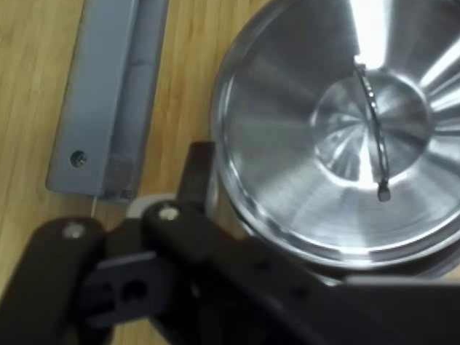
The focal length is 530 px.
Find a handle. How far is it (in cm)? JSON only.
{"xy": [361, 68], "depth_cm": 19.4}
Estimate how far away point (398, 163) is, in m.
0.201
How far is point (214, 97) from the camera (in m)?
0.199
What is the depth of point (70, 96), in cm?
21.9
